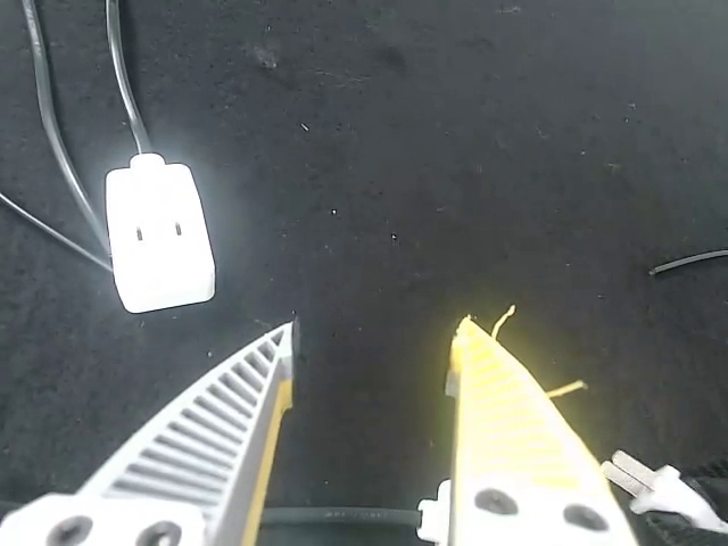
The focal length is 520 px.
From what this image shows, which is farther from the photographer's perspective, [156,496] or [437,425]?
[437,425]

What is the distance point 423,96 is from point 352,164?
0.063m

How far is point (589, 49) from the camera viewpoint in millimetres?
318

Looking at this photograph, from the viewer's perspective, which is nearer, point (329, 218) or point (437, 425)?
point (437, 425)

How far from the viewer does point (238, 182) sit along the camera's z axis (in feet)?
0.700

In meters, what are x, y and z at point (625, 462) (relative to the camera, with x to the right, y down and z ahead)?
(0.098, 0.071, 0.187)

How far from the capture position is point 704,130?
1.021 feet

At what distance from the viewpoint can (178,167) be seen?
0.187 metres

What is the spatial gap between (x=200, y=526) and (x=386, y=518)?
0.395 ft

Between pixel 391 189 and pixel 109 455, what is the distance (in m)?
0.150

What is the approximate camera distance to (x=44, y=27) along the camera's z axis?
0.223 meters

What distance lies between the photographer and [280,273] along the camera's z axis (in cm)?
20.0

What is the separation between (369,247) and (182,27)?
0.453 ft

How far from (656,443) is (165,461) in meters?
0.205

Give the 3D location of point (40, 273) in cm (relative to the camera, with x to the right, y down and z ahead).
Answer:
(-10.6, 0.3, 17.7)

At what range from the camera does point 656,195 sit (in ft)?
0.907

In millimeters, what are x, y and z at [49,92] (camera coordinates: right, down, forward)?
(-120, -69, 207)

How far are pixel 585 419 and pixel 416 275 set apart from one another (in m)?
0.087

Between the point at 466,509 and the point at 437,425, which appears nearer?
the point at 466,509

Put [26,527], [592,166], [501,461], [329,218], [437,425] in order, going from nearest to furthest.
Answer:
[26,527] → [501,461] → [437,425] → [329,218] → [592,166]

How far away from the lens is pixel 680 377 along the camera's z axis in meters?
0.229

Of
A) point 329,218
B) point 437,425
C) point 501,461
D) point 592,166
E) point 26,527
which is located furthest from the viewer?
point 592,166

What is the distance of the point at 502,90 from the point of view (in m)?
0.282
